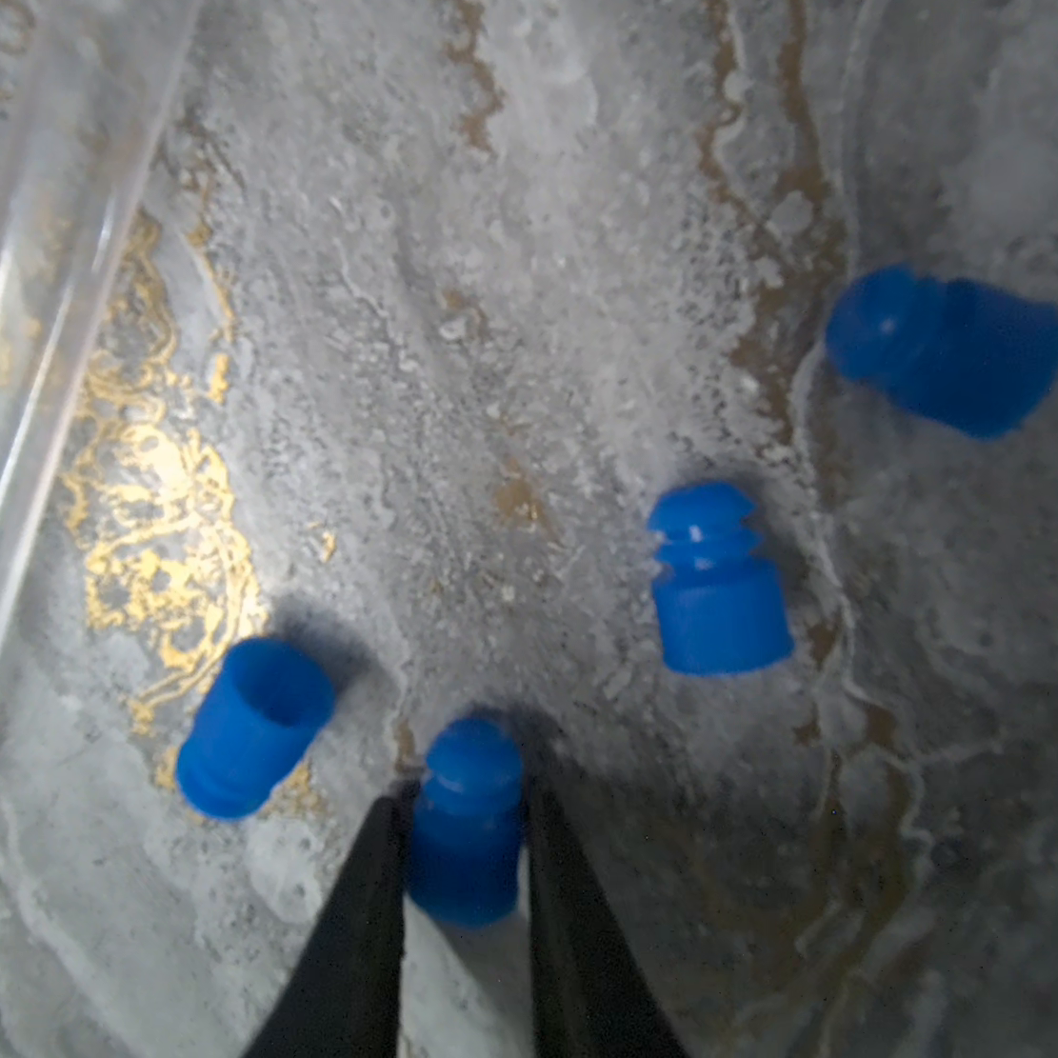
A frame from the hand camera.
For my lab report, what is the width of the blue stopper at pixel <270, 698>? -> 1.4 cm.
